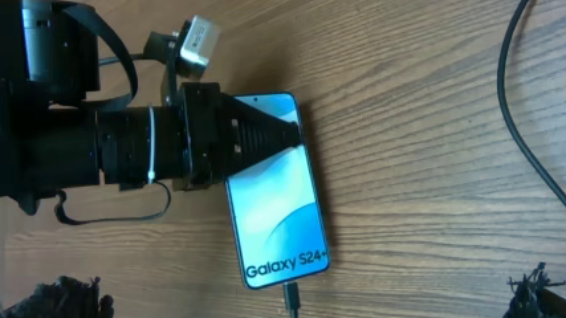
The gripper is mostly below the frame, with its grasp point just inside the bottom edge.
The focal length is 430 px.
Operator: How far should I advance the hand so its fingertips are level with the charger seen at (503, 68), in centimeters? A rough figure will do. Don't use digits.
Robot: Twenty-three centimetres.
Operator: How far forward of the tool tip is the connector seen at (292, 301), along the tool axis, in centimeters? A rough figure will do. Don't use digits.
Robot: Twenty-one centimetres.
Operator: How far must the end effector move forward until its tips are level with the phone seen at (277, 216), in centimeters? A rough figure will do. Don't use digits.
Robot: Twenty-three centimetres.
